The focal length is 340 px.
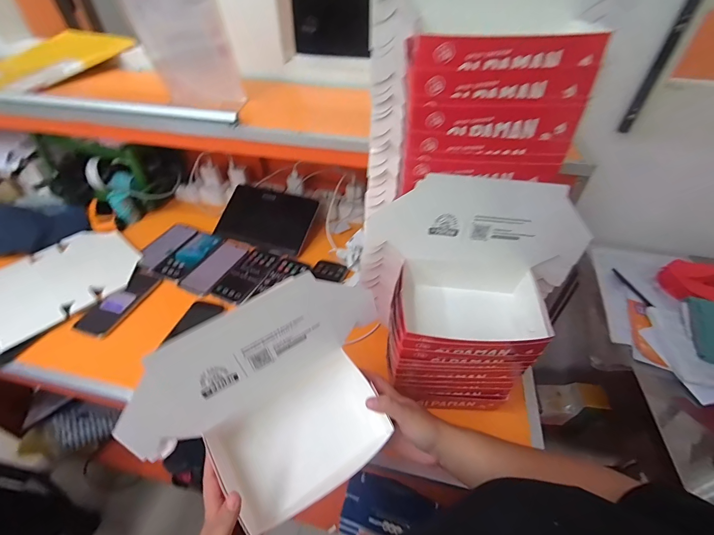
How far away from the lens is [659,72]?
683mm

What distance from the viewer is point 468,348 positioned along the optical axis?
419 millimetres

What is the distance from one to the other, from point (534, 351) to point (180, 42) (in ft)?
2.50

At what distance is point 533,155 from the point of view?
1.267 feet

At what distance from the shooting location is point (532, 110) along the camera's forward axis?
1.167 feet

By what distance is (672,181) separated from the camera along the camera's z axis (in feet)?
3.25

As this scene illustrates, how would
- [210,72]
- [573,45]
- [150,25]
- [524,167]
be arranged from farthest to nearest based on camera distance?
[210,72]
[150,25]
[524,167]
[573,45]

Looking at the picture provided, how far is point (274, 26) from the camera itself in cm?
78.2

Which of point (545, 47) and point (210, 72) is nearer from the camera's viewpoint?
point (545, 47)

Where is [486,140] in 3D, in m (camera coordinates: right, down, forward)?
(0.145, -0.142, 0.384)

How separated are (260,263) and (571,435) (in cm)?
124.7

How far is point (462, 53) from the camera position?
330mm

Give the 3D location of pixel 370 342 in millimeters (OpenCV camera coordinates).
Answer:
(24, 134, 615)

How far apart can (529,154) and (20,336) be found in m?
0.91

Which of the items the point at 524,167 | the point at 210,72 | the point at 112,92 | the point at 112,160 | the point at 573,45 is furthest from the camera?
the point at 112,160

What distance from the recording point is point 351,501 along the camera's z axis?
3.133 feet

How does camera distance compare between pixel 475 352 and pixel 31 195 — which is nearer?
pixel 475 352

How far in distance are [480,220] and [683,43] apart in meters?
0.62

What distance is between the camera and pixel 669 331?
2.148 ft

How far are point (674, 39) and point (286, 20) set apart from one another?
0.79m

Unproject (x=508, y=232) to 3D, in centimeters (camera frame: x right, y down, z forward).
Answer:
(19.3, -4.5, 43.9)

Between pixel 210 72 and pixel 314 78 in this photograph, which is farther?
pixel 314 78

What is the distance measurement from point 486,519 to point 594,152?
101.0 centimetres
